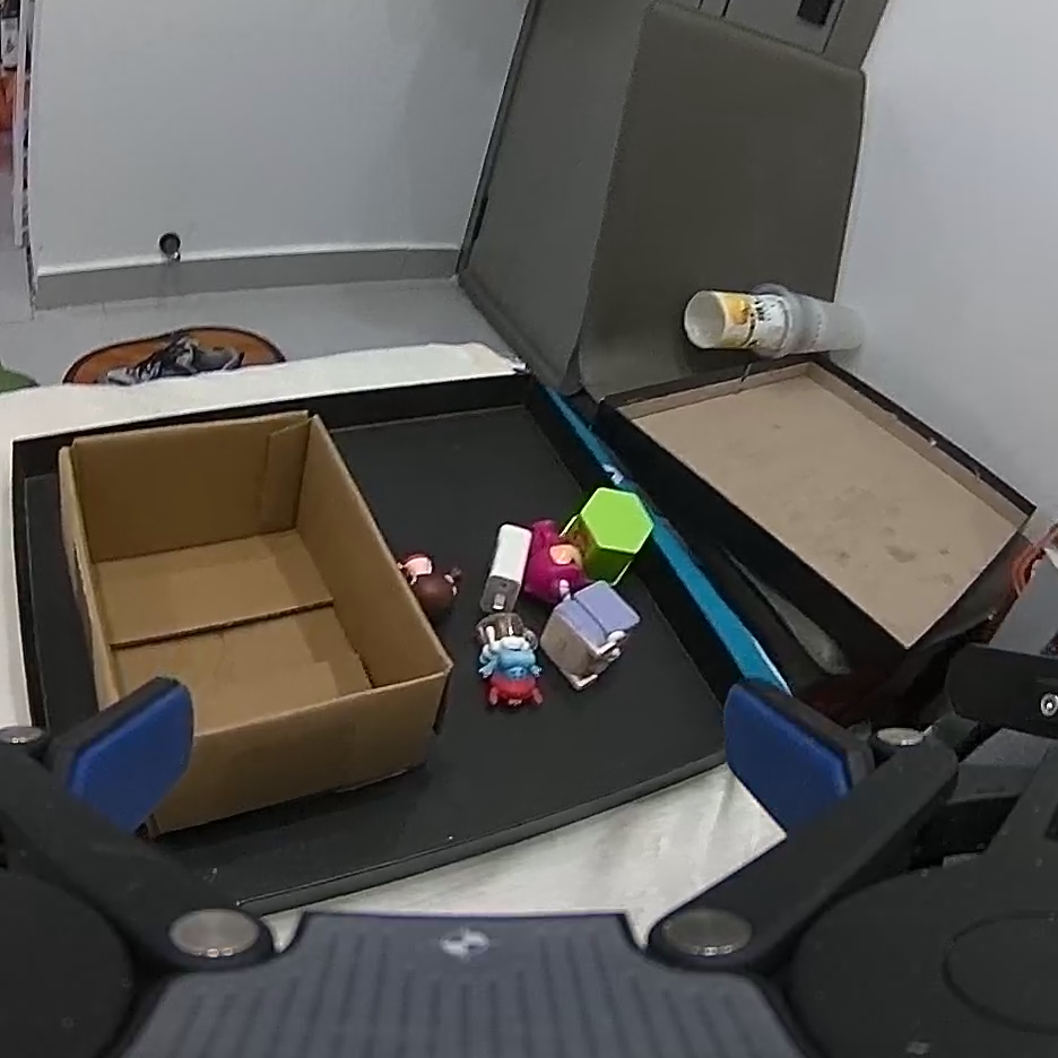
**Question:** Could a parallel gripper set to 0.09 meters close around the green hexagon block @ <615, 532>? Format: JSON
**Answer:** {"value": true}

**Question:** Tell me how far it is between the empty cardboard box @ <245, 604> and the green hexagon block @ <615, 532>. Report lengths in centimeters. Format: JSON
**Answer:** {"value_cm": 24.5}

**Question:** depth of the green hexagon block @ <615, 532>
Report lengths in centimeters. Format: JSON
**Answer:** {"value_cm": 56.0}

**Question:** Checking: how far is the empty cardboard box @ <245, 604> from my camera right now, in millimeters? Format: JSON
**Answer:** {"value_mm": 506}

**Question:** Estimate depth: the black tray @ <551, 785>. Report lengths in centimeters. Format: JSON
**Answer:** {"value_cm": 47.0}

